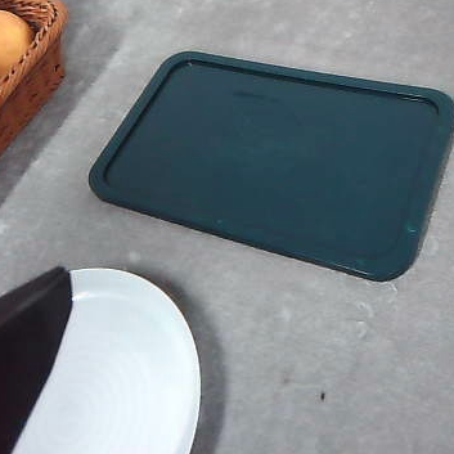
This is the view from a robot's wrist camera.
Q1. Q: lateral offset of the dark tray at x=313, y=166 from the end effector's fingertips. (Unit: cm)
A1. Right: 2.1 cm

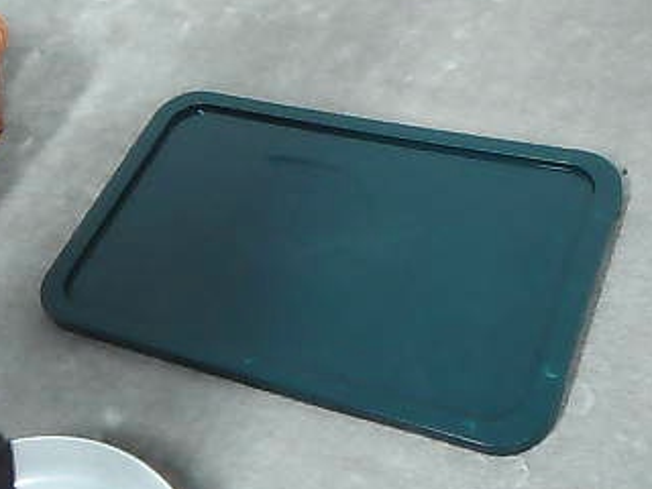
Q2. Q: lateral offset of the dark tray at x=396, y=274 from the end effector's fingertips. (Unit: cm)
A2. Right: 2.1 cm

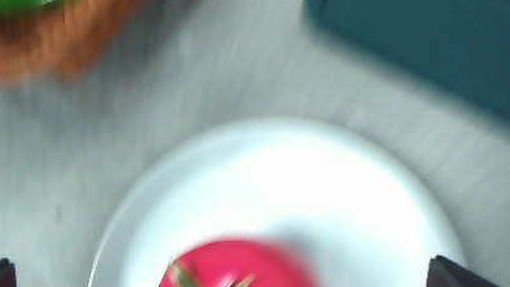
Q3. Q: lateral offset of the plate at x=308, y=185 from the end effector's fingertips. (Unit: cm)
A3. Right: 4.5 cm

